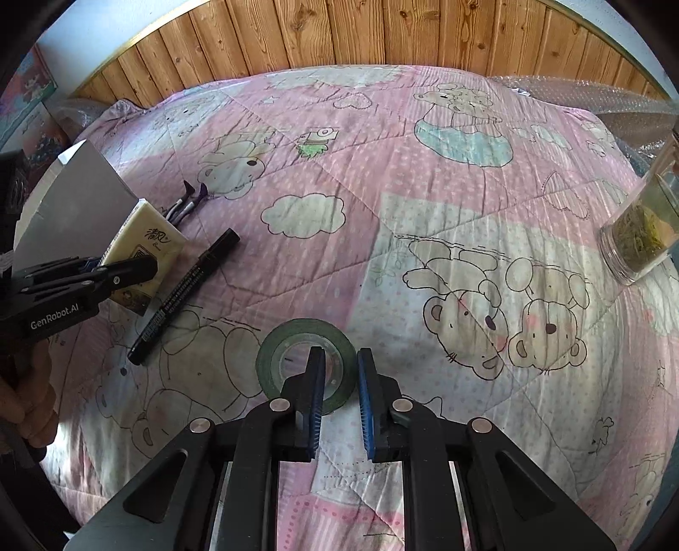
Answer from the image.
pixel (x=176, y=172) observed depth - 26.3 centimeters
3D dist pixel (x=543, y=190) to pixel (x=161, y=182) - 43.5 centimeters
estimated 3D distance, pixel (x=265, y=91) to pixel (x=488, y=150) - 35.4 centimeters
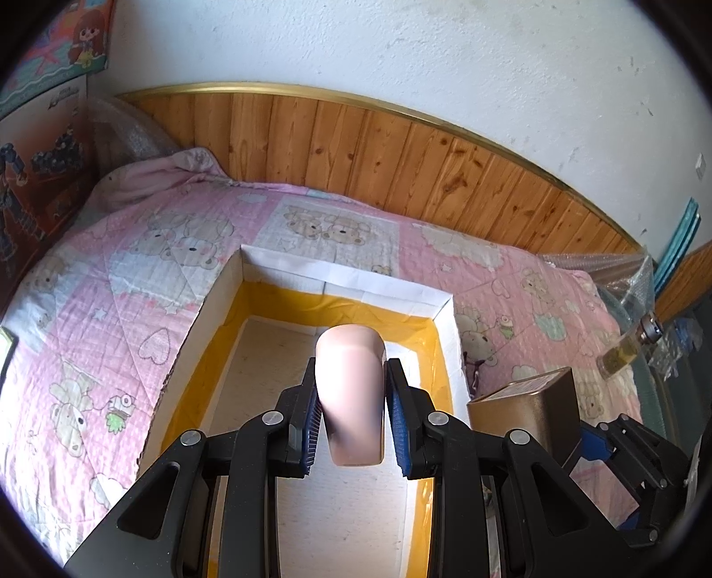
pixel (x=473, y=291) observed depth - 47.6 centimeters
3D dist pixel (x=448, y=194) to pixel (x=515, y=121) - 23.4 centimeters
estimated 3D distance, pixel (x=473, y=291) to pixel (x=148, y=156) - 72.0 centimeters
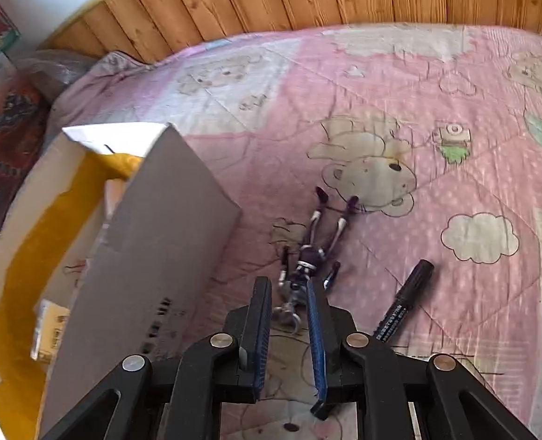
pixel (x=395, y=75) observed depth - 29.4 centimeters
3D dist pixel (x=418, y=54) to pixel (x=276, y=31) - 27.4 centimeters
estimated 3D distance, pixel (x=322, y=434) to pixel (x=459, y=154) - 26.2 centimeters
